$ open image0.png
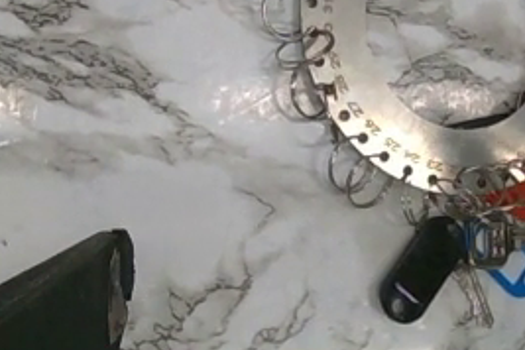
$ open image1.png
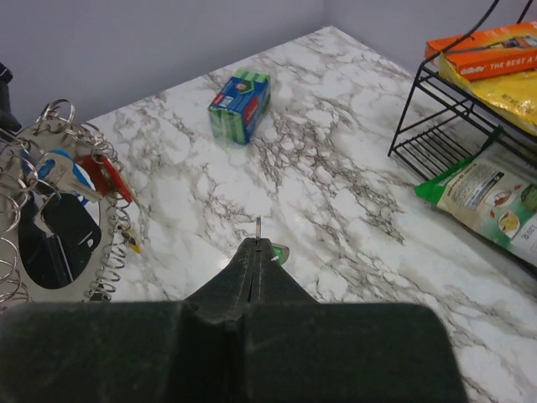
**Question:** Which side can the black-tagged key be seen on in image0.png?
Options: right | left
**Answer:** right

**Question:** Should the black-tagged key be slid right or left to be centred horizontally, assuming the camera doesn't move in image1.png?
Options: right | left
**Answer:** right

